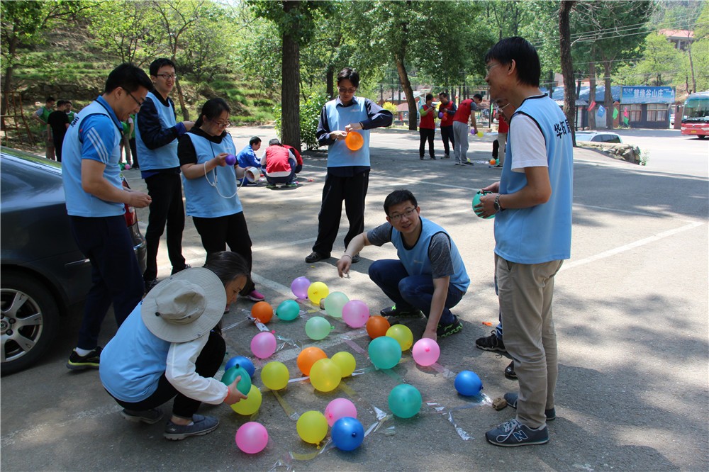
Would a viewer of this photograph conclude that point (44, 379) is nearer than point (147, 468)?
No

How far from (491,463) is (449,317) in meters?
1.48

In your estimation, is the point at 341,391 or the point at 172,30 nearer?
the point at 341,391

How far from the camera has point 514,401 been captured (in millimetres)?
3045

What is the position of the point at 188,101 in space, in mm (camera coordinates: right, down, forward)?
(-11916, -9630, 36969)

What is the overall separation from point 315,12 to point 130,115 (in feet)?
37.1

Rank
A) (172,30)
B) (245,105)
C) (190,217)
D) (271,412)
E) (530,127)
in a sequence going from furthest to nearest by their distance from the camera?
1. (245,105)
2. (172,30)
3. (190,217)
4. (271,412)
5. (530,127)

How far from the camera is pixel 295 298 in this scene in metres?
4.84

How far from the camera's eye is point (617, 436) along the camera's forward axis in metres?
2.77

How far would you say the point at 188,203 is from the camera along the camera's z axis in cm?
449

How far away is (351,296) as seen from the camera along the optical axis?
4.86m

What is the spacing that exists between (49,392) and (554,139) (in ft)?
10.9

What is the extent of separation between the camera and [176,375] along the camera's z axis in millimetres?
2391

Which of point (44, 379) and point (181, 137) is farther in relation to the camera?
point (181, 137)

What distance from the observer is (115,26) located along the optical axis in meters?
27.1

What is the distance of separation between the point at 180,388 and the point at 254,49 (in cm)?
3551

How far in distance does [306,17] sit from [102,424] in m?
11.9

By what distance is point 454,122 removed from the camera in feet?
46.1

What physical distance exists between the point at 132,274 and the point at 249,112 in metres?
37.1

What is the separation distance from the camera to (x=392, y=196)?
361 centimetres

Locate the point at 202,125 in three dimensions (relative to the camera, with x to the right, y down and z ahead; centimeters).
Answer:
(-129, -94, 439)

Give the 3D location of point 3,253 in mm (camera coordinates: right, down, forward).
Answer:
(-2277, 113, 3350)

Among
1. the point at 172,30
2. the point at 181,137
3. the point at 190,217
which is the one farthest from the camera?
the point at 172,30
